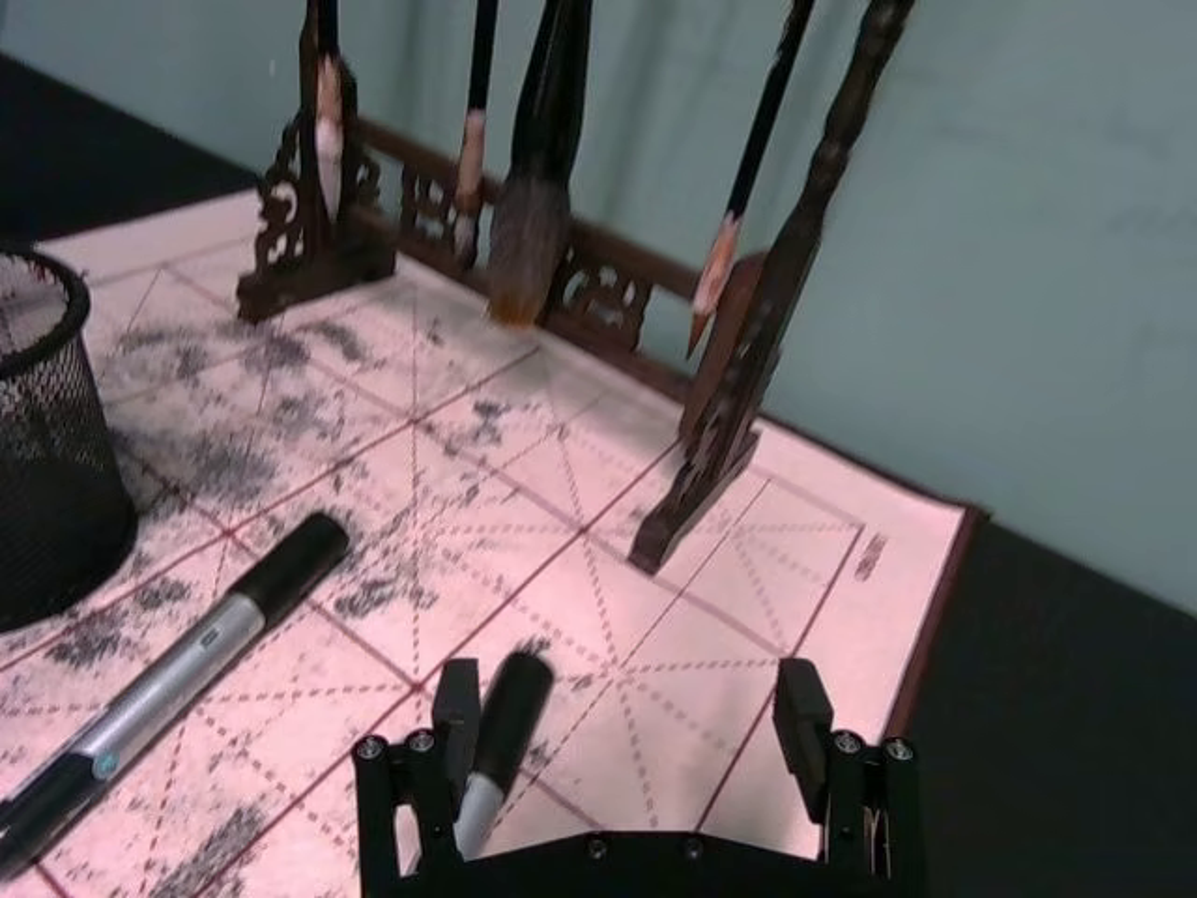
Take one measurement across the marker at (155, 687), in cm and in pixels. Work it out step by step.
Actual span ≈ 1.5 cm
Edge pixels: (142, 673), (179, 711)
Span in pixels = √((179 - 142)² + (711 - 673)²) = 53 px
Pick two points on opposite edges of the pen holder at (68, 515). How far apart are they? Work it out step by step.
Actual span ≈ 10.9 cm
Edge pixels: (68, 268), (68, 607)
Span in pixels = 607 - 268 = 339 px
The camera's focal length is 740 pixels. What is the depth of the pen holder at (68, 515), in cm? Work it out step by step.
Distance = focal length · actual span / span in pixels = 740 · 10.9 / 339 = 23.8 cm
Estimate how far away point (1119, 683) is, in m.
0.299
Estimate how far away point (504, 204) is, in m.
0.287
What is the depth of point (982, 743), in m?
0.265
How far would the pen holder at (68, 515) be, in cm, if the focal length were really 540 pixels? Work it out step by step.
Distance = focal length · actual span / span in pixels = 540 · 10.9 / 339 = 17.4 cm
